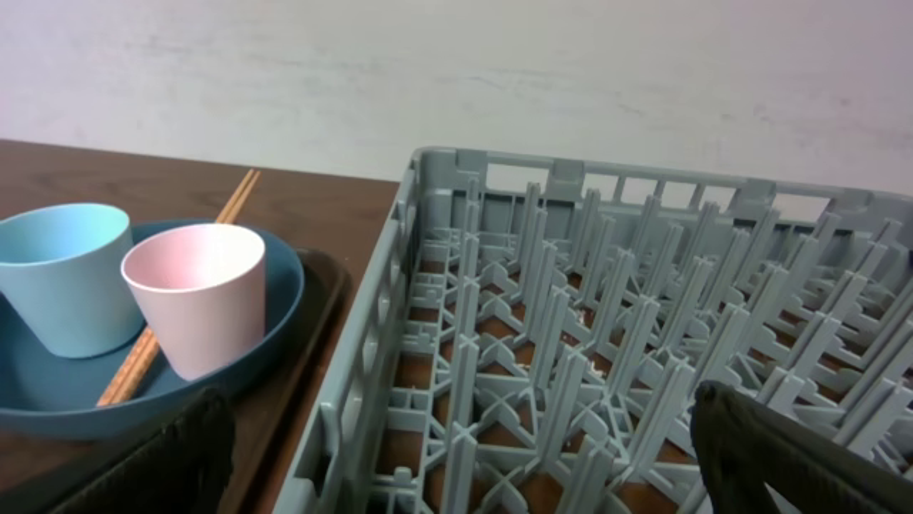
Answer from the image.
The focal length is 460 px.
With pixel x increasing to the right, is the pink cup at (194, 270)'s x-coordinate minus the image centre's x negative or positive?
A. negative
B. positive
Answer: A
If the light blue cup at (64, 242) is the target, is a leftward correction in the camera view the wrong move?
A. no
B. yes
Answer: A
